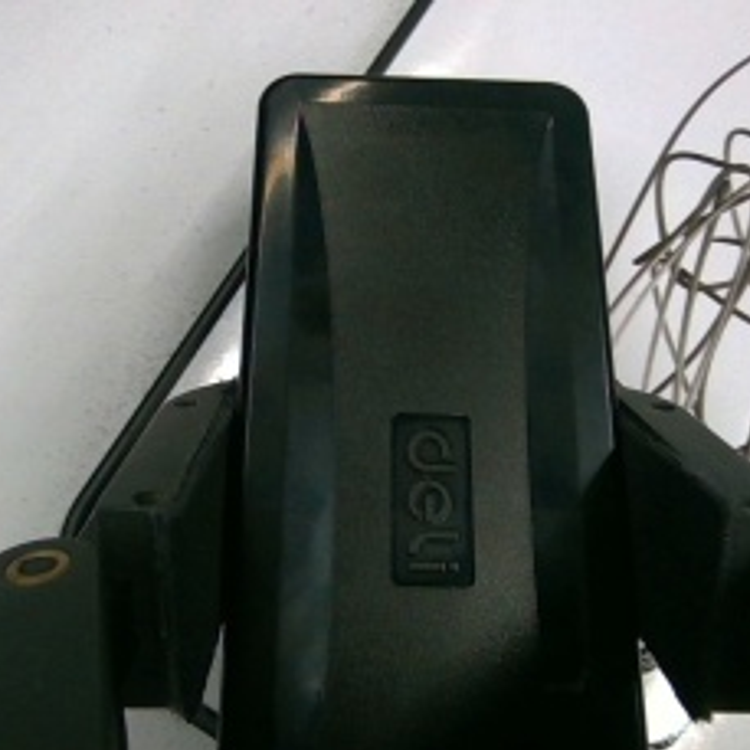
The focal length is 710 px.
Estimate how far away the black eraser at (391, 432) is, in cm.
8.1
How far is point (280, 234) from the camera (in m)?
0.088
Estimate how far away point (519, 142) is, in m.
0.091
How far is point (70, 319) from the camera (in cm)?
13.5
